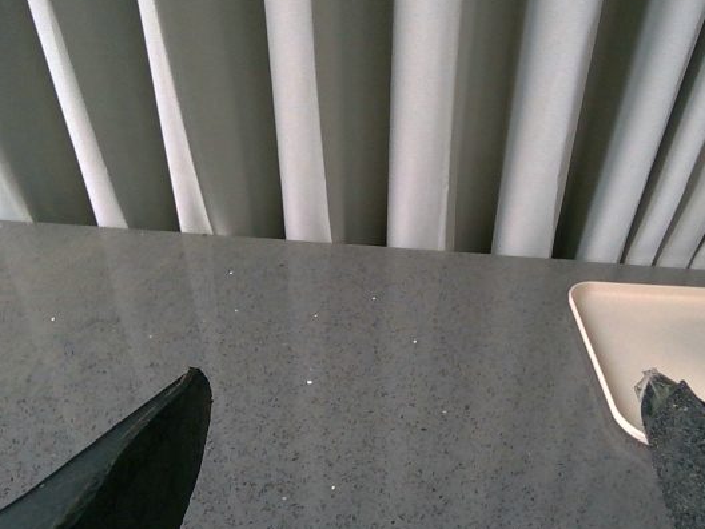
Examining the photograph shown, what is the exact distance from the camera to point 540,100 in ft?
1.79

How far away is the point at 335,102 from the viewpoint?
587mm

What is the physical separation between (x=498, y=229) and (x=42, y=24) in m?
0.55

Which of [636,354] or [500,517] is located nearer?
[500,517]

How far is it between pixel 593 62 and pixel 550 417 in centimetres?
36.5

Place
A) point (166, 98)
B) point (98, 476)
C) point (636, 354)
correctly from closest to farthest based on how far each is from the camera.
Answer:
1. point (98, 476)
2. point (636, 354)
3. point (166, 98)

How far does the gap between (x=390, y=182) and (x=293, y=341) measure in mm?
240

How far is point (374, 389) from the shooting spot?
446mm

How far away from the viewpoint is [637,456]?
1.256 ft

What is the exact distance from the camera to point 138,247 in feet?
2.20

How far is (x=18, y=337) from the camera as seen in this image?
1.700ft

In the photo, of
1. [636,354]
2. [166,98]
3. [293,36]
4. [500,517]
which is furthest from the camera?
[166,98]

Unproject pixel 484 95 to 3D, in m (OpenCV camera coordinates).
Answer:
(0.145, -0.185, 0.582)

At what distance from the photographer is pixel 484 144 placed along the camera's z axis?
2.016 ft

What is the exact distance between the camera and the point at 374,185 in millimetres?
672

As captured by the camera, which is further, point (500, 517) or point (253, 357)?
point (253, 357)

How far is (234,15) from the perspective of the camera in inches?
22.94

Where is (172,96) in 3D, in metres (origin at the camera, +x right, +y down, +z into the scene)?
(-0.193, -0.180, 0.583)

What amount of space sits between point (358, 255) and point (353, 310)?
0.12m

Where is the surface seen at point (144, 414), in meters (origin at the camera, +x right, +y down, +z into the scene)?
(-0.032, 0.023, 0.084)

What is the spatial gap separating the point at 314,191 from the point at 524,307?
27.6 centimetres

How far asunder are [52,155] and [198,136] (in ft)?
0.81

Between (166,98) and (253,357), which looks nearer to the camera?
(253,357)
